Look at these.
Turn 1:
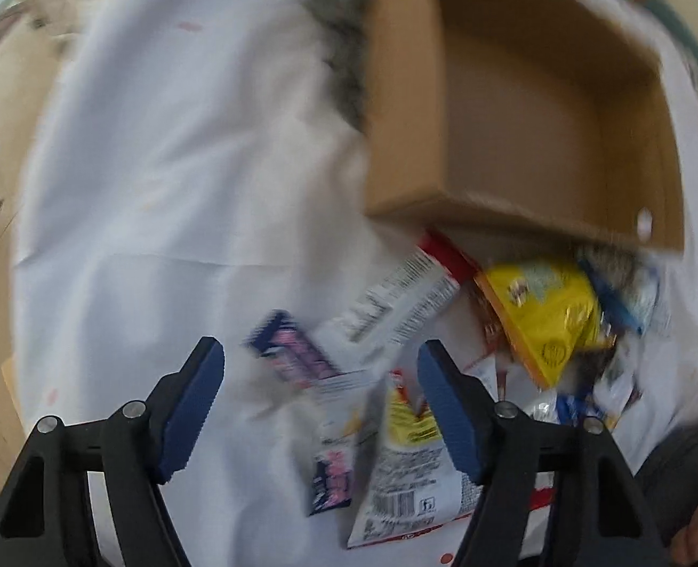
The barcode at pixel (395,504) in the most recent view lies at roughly 15 cm from the camera.
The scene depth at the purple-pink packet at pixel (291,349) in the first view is 16 cm.
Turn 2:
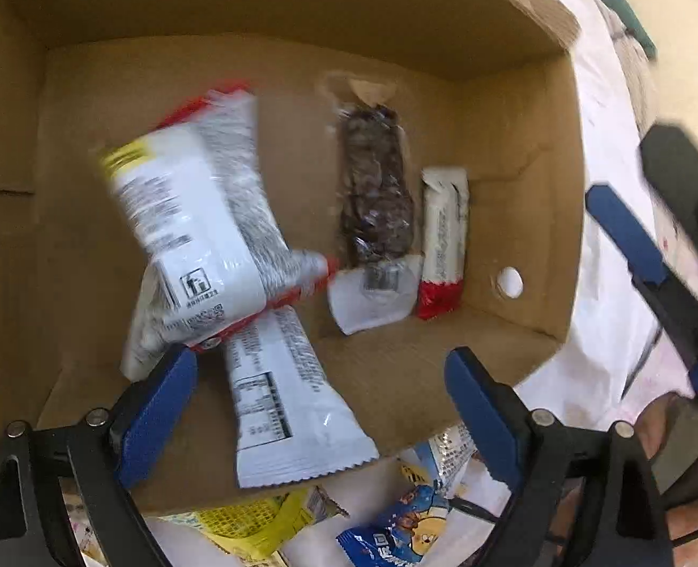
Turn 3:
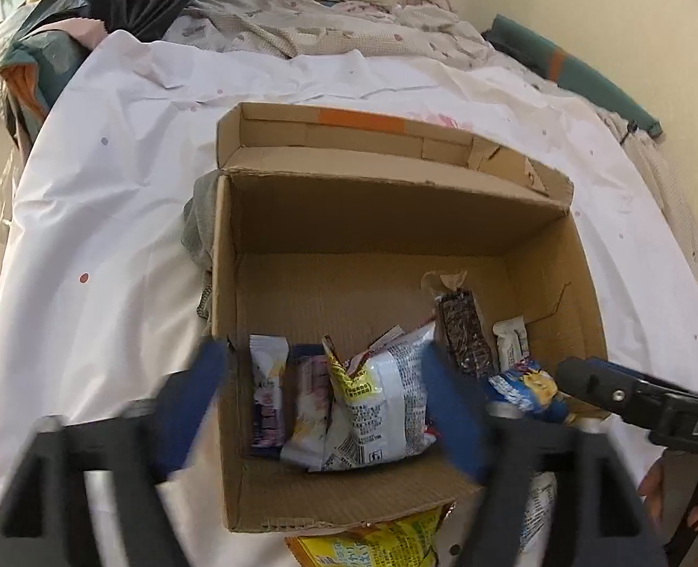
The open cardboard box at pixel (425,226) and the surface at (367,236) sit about 5 cm from each other.
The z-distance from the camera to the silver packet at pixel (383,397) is 19 cm.
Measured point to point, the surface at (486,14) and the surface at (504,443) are 184 cm apart.
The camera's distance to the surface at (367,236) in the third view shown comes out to 25 cm.
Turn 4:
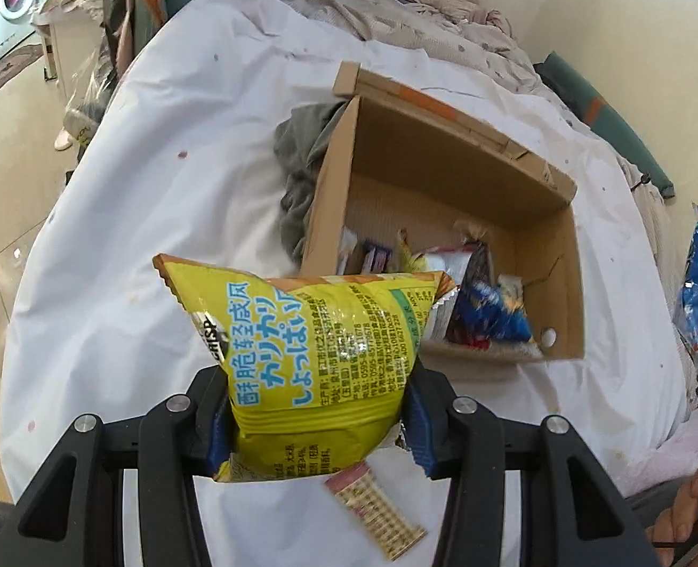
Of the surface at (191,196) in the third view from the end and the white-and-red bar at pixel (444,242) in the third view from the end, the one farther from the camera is the white-and-red bar at pixel (444,242) in the third view from the end.
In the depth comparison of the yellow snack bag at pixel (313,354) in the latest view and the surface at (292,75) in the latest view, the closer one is the yellow snack bag at pixel (313,354) in the latest view.
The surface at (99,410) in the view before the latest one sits 19 cm from the camera.
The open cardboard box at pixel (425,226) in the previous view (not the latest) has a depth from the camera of 24 cm.
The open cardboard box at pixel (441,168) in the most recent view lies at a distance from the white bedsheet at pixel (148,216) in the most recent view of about 29 cm.
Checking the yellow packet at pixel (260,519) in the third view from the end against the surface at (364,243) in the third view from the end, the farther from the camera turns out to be the surface at (364,243) in the third view from the end.
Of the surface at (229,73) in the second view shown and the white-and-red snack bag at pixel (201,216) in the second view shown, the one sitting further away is the surface at (229,73) in the second view shown.
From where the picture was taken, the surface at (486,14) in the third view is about 112 cm away.
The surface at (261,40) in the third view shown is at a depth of 61 cm.
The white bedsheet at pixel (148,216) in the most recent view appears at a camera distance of 26 cm.
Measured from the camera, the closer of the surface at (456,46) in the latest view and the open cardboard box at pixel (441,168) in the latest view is the open cardboard box at pixel (441,168) in the latest view.
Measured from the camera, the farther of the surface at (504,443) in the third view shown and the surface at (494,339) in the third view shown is the surface at (494,339) in the third view shown.
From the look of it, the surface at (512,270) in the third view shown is 32 cm from the camera.
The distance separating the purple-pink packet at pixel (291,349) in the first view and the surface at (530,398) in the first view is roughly 16 cm.
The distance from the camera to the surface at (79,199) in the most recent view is 22 cm.
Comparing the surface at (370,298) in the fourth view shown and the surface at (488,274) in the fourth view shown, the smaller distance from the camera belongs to the surface at (370,298) in the fourth view shown.
